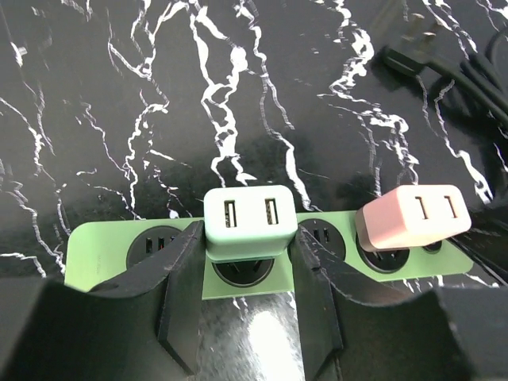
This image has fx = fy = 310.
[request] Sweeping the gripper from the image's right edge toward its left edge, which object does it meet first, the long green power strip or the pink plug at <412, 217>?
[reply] the pink plug
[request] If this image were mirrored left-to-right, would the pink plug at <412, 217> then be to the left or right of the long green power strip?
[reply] left
